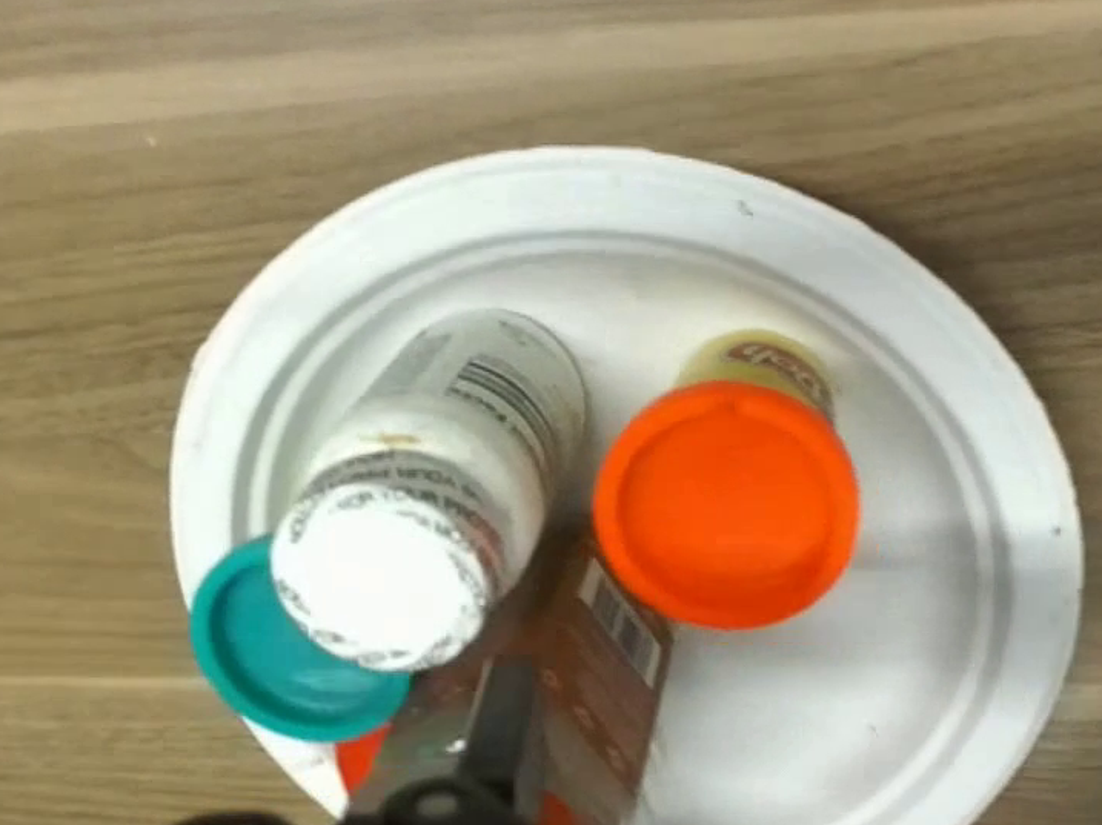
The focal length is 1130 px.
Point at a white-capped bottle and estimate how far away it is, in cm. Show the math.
Position in the image: (408, 533)
Endpoints: (343, 420), (527, 558)
Span in pixels = √((527 − 343)² + (558 − 420)²) = 230 px
True span ≈ 4.2 cm
Depth = focal length × true span ÷ span in pixels = 1130 × 4.2 ÷ 230 = 20.6 cm
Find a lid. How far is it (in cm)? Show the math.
Position in the image: (729, 472)
Endpoints: (594, 504), (858, 504)
Span in pixels = 858 − 594 = 264 px
True span ≈ 5.0 cm
Depth = focal length × true span ÷ span in pixels = 1130 × 5.0 ÷ 264 = 21.4 cm
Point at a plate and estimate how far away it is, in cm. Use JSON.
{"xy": [852, 721], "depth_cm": 30.1}
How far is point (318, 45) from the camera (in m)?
0.239
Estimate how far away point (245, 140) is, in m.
0.251
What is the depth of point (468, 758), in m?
0.127
